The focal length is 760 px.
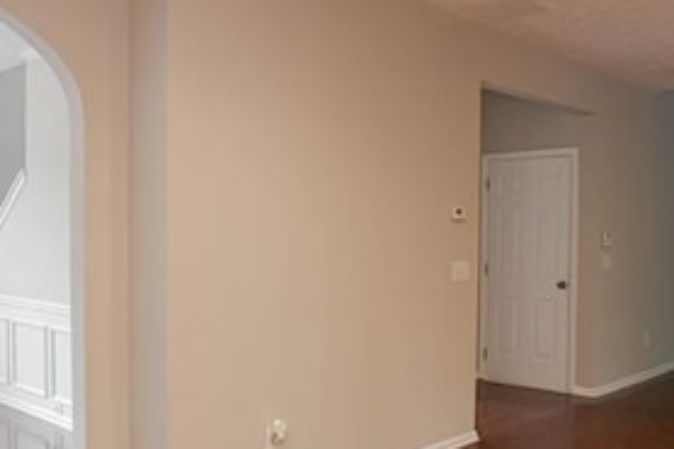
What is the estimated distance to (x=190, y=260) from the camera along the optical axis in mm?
3378

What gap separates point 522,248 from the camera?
271 inches

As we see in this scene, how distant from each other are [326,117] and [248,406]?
5.05 feet

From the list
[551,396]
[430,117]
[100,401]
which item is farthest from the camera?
[551,396]

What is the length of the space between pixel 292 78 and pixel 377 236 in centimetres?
104

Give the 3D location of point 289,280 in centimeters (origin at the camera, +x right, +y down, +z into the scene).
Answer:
(-25, 29, 382)

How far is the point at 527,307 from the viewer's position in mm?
6852

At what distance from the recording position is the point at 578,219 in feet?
21.2

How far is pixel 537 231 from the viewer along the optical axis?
6.77 meters

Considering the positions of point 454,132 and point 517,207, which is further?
point 517,207

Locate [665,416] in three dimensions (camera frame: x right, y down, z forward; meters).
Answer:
(2.48, 1.46, 5.84)

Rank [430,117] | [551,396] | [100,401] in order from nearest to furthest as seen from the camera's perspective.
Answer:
[100,401] → [430,117] → [551,396]

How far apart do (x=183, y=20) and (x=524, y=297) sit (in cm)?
451

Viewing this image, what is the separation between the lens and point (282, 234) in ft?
12.4

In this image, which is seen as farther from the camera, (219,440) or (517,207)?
(517,207)

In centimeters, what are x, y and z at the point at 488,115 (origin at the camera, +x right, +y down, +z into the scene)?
(137, -99, 709)

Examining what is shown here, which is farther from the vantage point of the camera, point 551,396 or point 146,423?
point 551,396

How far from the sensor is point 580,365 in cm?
652

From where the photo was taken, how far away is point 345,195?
4118 millimetres

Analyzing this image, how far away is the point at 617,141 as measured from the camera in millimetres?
6788

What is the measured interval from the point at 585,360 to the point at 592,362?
2.6 inches

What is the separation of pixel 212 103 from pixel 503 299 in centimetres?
432

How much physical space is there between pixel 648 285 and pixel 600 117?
1.84 meters
